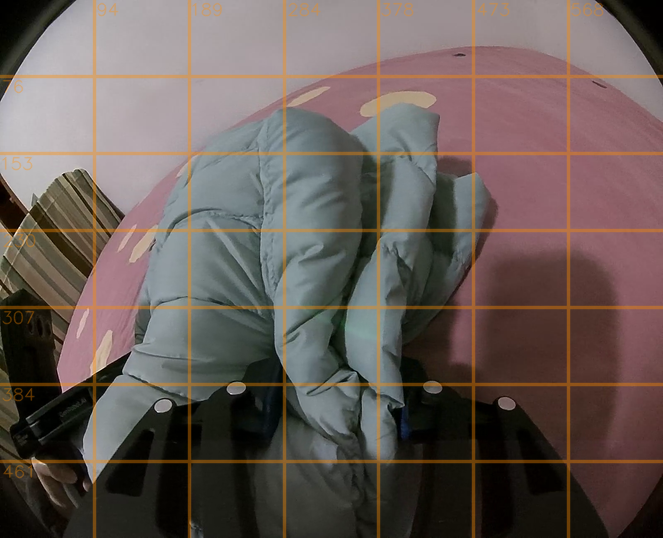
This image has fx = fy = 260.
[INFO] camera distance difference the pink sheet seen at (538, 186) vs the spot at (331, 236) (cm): 3.9
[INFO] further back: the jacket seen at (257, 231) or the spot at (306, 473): jacket seen at (257, 231)
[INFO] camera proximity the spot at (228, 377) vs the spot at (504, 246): spot at (228, 377)
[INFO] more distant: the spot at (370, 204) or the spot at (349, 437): spot at (370, 204)
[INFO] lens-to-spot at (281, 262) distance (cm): 8.9
